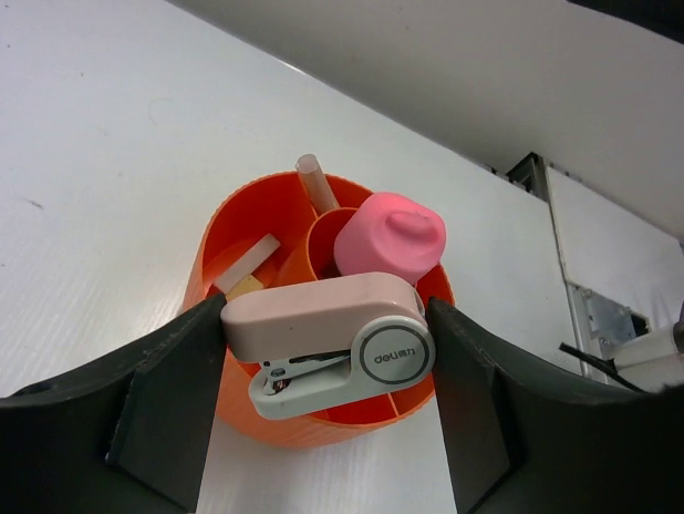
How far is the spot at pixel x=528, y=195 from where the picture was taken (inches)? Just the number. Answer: 21.6
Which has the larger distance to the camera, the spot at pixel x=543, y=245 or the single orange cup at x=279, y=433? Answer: spot at pixel x=543, y=245
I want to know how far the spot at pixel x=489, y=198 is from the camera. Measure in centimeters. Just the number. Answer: 50.6
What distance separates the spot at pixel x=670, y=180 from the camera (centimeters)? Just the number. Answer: 58.7
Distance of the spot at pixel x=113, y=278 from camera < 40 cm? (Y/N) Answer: Y.
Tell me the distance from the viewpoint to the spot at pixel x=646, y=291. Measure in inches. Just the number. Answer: 21.4
